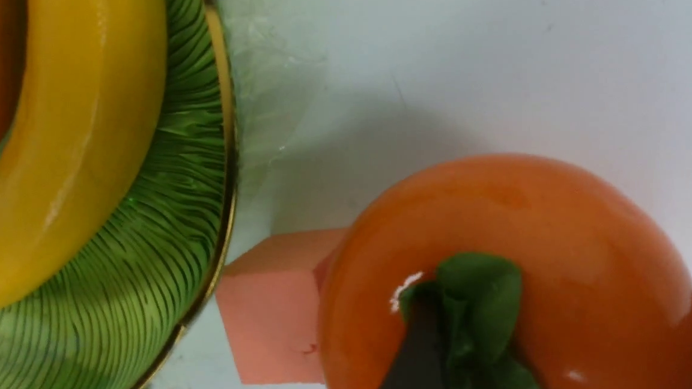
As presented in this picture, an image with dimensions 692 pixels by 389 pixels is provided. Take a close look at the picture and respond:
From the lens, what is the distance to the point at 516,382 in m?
0.10

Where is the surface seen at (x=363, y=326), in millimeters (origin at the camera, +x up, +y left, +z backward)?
(-28, -4, -113)

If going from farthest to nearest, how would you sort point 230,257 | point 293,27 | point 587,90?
point 230,257
point 293,27
point 587,90

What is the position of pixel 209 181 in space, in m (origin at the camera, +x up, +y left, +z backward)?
(0.004, 0.044, -0.178)

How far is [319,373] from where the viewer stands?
0.15 meters

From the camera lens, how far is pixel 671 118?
0.14 m

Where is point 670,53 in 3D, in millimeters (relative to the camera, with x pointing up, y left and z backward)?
(35, -79, -131)

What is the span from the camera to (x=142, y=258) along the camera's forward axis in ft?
0.65

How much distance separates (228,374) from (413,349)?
0.14 meters

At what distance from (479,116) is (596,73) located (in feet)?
0.10

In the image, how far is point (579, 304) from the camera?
0.10m

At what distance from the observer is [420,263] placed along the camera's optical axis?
0.11 meters

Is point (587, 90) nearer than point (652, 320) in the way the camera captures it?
No

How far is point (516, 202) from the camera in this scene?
10.2 centimetres

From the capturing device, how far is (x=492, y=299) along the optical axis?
0.326ft

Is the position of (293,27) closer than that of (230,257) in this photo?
Yes

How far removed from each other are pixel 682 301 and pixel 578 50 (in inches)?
2.78

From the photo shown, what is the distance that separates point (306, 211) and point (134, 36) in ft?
0.24

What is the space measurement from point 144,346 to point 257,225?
2.25 inches

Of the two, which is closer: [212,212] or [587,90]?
[587,90]

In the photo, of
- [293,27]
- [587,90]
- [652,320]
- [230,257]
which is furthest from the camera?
[230,257]

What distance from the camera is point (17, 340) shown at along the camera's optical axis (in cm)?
22.3

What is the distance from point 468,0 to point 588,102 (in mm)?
42
